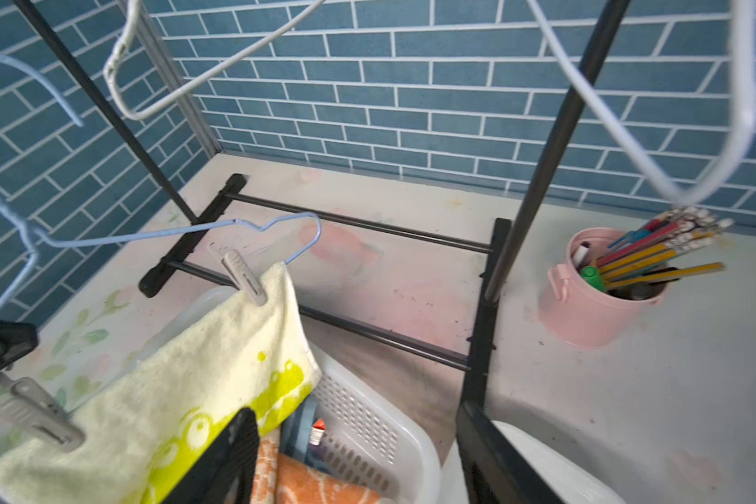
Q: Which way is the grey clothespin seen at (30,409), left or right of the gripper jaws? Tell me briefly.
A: Left, judging by the image.
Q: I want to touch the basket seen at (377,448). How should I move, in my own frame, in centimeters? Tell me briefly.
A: Head 2.8cm to the right, 25.5cm down and 14.6cm forward.
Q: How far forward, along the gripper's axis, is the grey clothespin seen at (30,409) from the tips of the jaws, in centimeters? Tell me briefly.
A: Estimated 7.8cm.
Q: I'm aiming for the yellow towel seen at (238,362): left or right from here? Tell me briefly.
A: The answer is left.
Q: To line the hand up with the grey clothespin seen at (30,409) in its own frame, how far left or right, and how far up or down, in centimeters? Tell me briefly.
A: The gripper should go 22.6cm to the left and 10.4cm down.
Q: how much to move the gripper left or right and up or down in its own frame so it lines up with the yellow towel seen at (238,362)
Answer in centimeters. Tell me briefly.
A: The gripper should go 11.6cm to the left and 15.3cm down.
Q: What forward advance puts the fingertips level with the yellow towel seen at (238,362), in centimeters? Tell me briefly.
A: Around 16.5cm to go.
